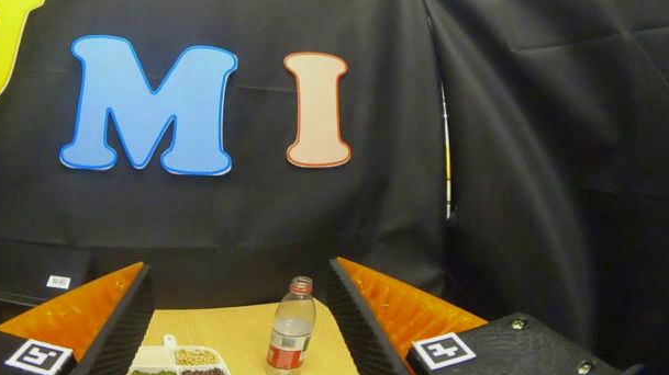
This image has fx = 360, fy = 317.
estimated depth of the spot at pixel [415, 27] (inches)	37.7
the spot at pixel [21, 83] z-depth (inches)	16.4
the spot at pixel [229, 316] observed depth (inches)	26.6
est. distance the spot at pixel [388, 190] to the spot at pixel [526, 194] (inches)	15.6
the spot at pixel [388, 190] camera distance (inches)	36.5
